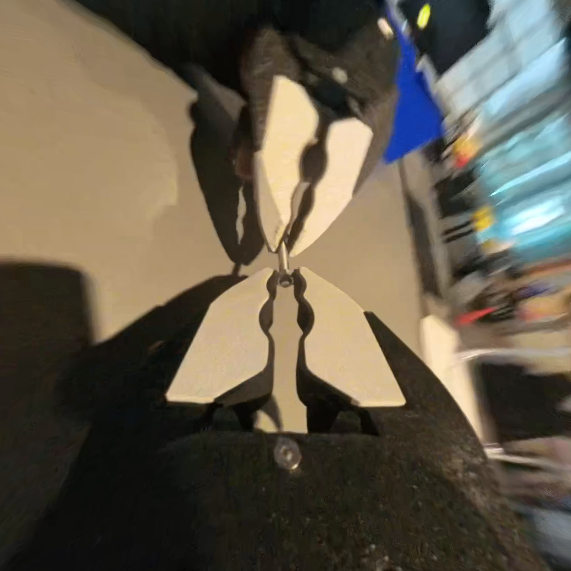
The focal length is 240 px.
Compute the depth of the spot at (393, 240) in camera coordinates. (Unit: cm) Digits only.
40.2
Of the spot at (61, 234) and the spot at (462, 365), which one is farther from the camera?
spot at (462, 365)
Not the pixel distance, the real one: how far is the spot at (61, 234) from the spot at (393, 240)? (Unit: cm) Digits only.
40.9
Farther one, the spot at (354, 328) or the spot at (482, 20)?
spot at (482, 20)
